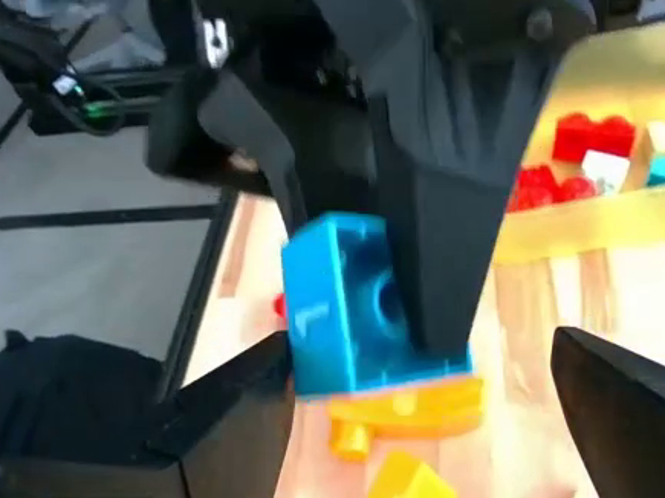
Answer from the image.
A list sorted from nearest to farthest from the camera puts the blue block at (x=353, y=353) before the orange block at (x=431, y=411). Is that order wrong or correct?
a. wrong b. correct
b
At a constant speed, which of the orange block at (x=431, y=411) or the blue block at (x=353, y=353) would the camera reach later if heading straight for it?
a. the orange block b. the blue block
a
